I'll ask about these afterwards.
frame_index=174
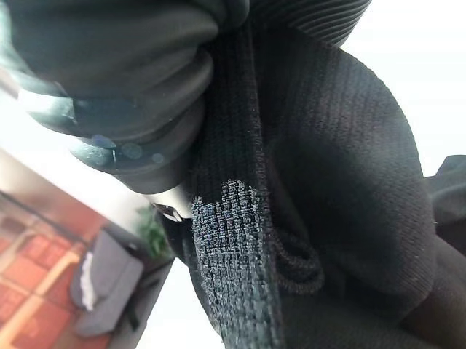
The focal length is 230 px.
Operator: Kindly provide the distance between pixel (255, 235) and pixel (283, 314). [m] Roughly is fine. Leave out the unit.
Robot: 0.02
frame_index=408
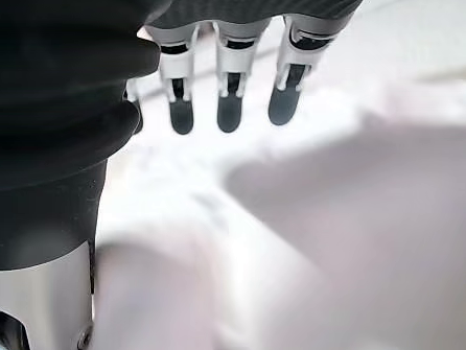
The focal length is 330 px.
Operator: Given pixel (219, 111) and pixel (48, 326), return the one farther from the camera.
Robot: pixel (219, 111)
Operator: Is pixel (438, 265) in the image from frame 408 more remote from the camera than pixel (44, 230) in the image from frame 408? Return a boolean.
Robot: True
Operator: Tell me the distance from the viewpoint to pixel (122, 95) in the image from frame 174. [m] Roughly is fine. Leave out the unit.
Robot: 0.06
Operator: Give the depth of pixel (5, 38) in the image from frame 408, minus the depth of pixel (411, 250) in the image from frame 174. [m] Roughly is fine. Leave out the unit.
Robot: -0.02
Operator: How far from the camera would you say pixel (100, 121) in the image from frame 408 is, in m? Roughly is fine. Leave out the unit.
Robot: 0.06
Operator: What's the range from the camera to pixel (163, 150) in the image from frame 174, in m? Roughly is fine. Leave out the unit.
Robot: 0.06
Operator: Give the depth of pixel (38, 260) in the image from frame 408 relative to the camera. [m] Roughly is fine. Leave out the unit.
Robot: 0.07
